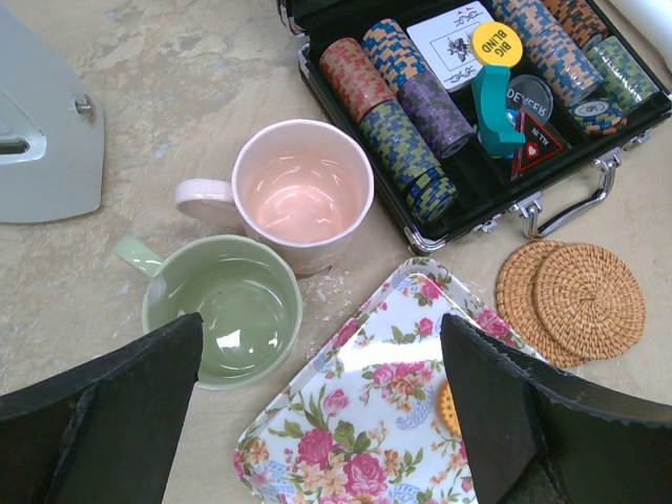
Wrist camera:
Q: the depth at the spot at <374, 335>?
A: 12.5 in.
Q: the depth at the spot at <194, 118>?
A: 13.9 in.
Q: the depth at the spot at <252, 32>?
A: 15.2 in.
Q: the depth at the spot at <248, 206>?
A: 10.8 in.
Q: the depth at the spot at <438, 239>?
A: 12.2 in.
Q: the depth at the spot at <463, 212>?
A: 13.1 in.
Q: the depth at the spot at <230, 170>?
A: 13.5 in.
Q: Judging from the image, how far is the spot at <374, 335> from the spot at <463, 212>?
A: 4.8 in.
